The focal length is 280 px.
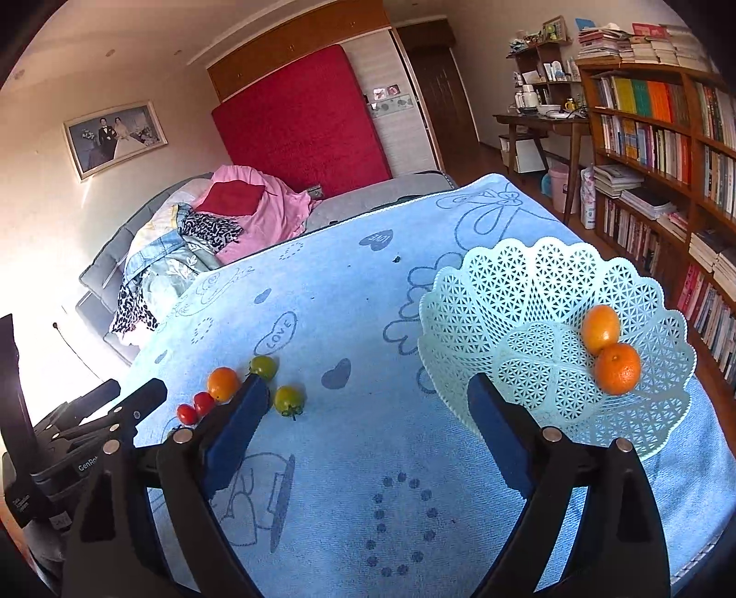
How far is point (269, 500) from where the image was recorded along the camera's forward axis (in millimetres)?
180

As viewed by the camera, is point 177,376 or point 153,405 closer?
point 153,405

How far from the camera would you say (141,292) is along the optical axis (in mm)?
996

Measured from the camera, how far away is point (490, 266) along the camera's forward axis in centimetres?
23.6

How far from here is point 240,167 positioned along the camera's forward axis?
79.04 inches

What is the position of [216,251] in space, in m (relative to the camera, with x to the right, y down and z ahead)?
(-0.700, -0.235, 1.199)

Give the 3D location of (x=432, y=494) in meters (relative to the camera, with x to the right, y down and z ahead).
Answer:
(0.044, 0.127, 0.150)

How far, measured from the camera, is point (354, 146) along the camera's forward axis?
2719 millimetres

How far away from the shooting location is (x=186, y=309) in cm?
53.4

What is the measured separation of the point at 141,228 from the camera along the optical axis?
1198 mm

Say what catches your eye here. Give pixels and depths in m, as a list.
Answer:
- pale green lattice basket (529, 295): 0.231 m

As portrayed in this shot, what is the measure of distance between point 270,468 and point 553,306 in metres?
0.293

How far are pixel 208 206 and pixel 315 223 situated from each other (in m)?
0.759

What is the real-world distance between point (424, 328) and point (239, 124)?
3.640 m

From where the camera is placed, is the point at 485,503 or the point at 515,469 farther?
the point at 485,503

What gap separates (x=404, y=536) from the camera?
13.3 cm

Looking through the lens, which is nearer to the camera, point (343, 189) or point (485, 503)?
point (485, 503)

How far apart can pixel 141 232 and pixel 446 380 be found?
168.2 cm
